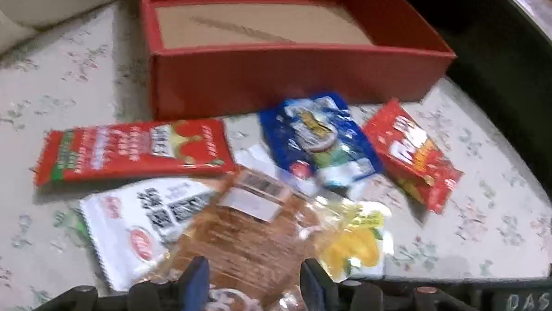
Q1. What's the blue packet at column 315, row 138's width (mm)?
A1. roughly 69 millimetres

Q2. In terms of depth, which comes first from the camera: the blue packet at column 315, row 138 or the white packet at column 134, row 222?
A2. the white packet

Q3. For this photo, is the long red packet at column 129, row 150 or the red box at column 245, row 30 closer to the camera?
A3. the long red packet

